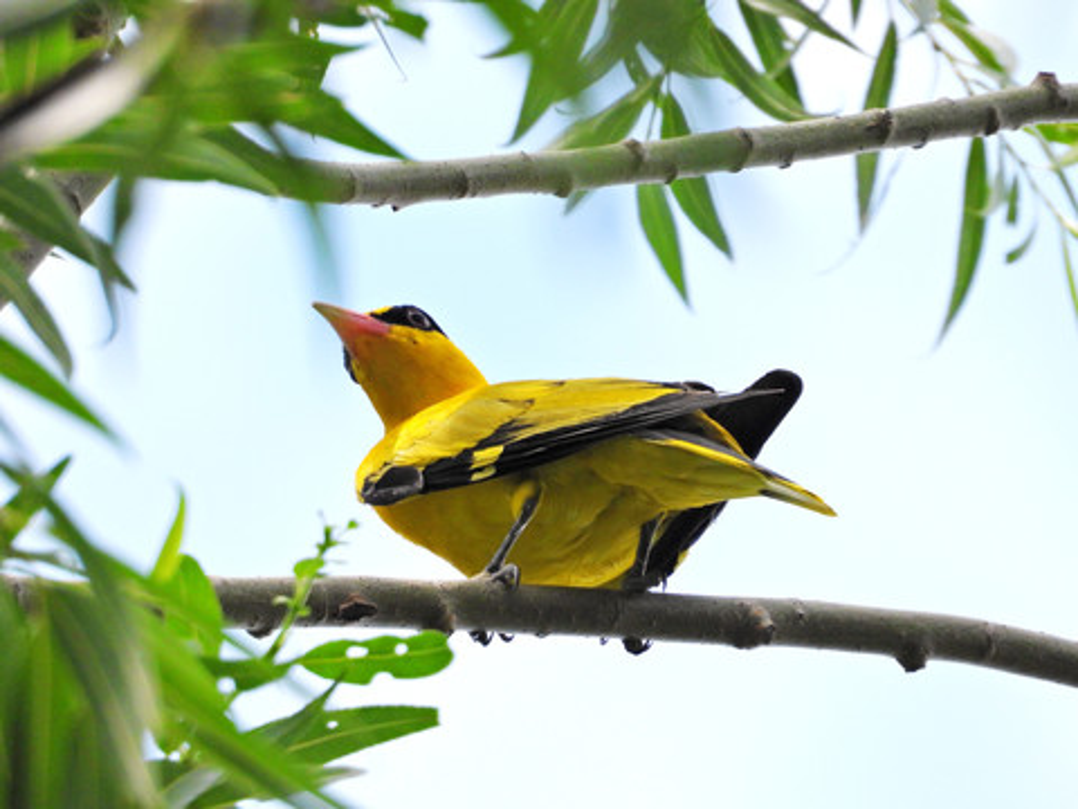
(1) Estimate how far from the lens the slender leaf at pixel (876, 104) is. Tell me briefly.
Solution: Close to 76.4cm.
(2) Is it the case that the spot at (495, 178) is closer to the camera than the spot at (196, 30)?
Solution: no
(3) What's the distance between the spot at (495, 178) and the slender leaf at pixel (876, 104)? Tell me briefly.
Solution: Looks like 17.0cm.
